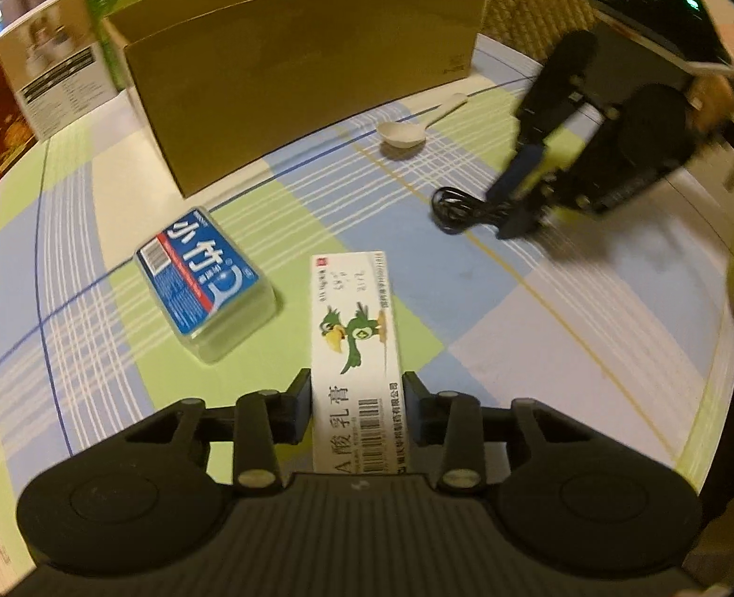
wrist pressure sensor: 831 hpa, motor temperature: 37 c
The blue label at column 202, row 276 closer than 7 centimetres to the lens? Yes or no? no
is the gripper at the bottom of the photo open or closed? closed around something
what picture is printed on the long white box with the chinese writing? it has a green cartoon bird with a yellow beak on it.
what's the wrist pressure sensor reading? 831 hpa
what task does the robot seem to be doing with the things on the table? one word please tidying
